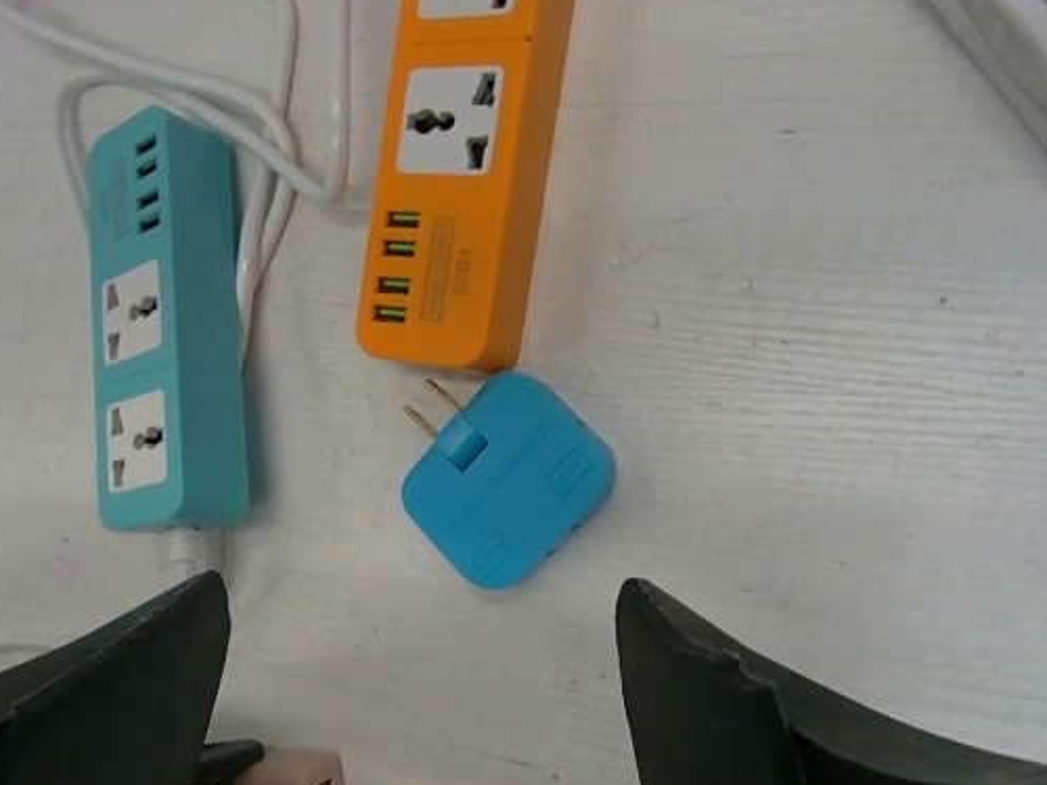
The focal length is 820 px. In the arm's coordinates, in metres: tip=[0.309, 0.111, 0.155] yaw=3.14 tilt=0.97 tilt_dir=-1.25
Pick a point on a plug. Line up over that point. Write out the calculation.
Plug: pixel (518, 472)
Spot straight below the gripper: (613, 560)
Gap right in the picture ≈ -0.028 m
Gap up in the picture ≈ 0.029 m
Picture right, in the arm's axes = (cos(yaw), sin(yaw)) = (cos(3.14), sin(3.14)) = (-1.000, 0.002)
Picture up, in the arm's axes = (-sin(yaw), cos(yaw)) = (-0.002, -1.000)
Move = gap right · picture right + gap up · picture up = -0.028 · (-1.000, 0.002) + 0.029 · (-0.002, -1.000) = (0.028, -0.029) m
Target = tip + move = (0.309, 0.111) + (0.028, -0.029) = (0.337, 0.082) m
Distance to move = √(0.028² + (-0.029)²) = 0.040 m
Lined up already (within 0.02 m)? 0.040 ≥ 0.02, so no
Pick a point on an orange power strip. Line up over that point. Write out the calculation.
Orange power strip: pixel (480, 55)
Spot straight below the gripper: (613, 560)
Gap right in the picture ≈ -0.033 m
Gap up in the picture ≈ 0.160 m
Picture right, in the arm's axes = (cos(yaw), sin(yaw)) = (cos(3.14), sin(3.14)) = (-1.000, 0.002)
Picture up, in the arm's axes = (-sin(yaw), cos(yaw)) = (-0.002, -1.000)
Move = gap right · picture right + gap up · picture up = -0.033 · (-1.000, 0.002) + 0.160 · (-0.002, -1.000) = (0.033, -0.160) m
Target = tip + move = (0.309, 0.111) + (0.033, -0.160) = (0.342, -0.049) m
Distance to move = √(0.033² + (-0.160)²) = 0.163 m
Lined up already (within 0.02 m)? 0.163 ≥ 0.02, so no
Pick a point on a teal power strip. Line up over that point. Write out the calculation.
Teal power strip: pixel (172, 467)
Spot straight below the gripper: (613, 560)
Gap right in the picture ≈ -0.144 m
Gap up in the picture ≈ 0.031 m
Picture right, in the arm's axes = (cos(yaw), sin(yaw)) = (cos(3.14), sin(3.14)) = (-1.000, 0.002)
Picture up, in the arm's axes = (-sin(yaw), cos(yaw)) = (-0.002, -1.000)
Move = gap right · picture right + gap up · picture up = -0.144 · (-1.000, 0.002) + 0.031 · (-0.002, -1.000) = (0.144, -0.031) m
Target = tip + move = (0.309, 0.111) + (0.144, -0.031) = (0.453, 0.080) m
Distance to move = √(0.144² + (-0.031)²) = 0.147 m
Lined up already (within 0.02 m)? 0.147 ≥ 0.02, so no
